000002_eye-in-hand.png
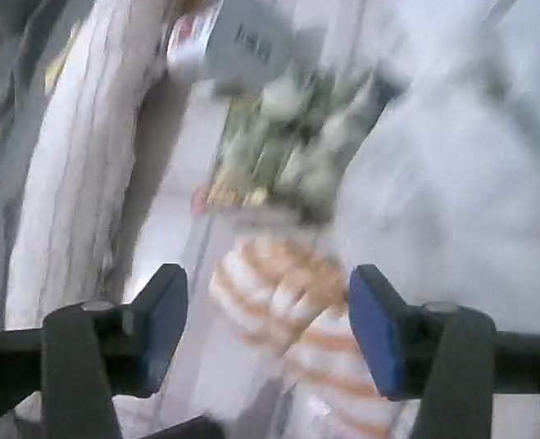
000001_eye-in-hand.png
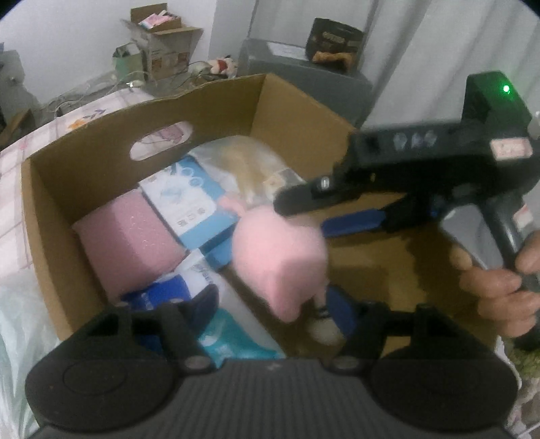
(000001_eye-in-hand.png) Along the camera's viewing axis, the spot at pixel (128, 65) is 1.053 meters out.
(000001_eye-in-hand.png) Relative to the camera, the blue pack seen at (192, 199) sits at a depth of 0.240 meters.
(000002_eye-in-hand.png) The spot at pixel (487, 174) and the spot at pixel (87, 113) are 0.325 meters apart.
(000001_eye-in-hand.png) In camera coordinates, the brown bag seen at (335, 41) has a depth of 0.724 meters.
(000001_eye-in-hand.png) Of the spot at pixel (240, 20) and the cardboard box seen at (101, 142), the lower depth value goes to the cardboard box seen at (101, 142).
